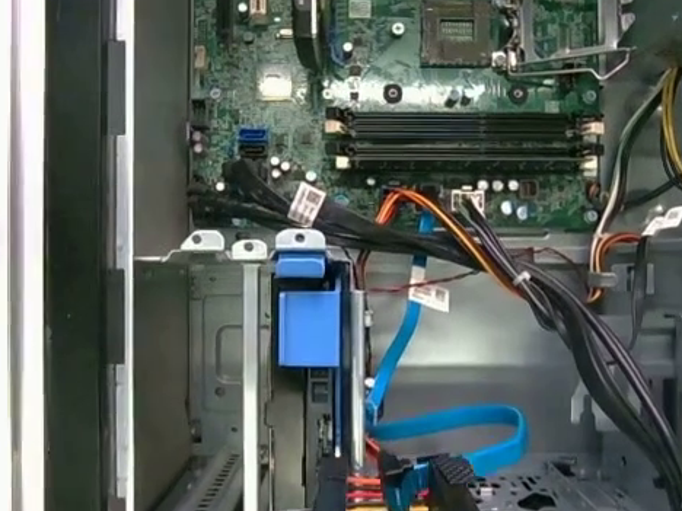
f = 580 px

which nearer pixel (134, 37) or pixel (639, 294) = pixel (134, 37)
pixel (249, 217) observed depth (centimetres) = 29
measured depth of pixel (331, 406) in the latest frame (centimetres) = 21
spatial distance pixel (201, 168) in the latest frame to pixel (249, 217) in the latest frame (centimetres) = 7
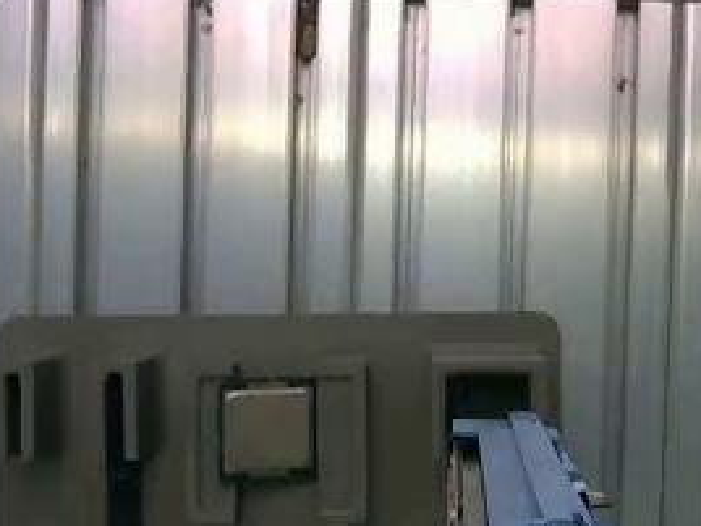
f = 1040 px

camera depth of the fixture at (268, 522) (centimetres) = 38
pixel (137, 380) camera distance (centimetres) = 37
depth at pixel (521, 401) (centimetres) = 36
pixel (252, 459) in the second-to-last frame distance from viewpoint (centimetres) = 20
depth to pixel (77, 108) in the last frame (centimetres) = 40
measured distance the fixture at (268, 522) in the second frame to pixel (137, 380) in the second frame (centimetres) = 7
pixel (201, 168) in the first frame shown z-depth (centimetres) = 34
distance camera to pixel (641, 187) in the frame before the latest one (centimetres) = 35
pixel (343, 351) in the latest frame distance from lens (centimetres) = 38
